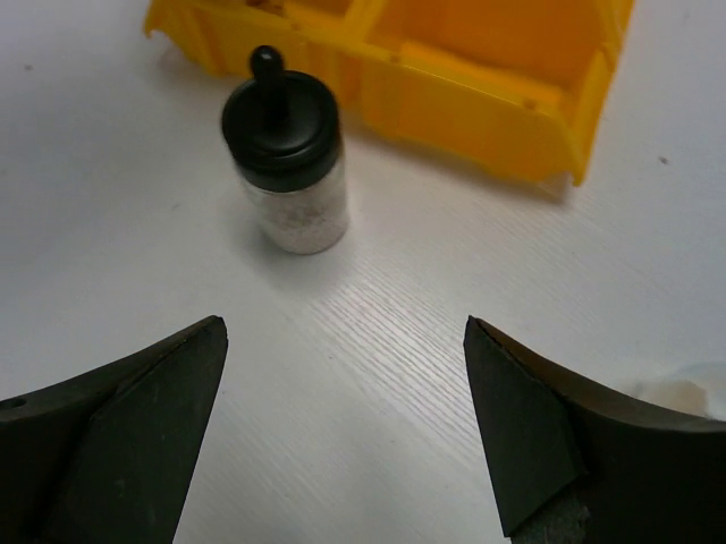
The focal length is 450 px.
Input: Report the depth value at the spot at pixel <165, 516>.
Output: 11 cm
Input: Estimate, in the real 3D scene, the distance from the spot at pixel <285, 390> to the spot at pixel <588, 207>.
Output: 25 cm
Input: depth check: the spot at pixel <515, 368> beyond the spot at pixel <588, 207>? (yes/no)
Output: No
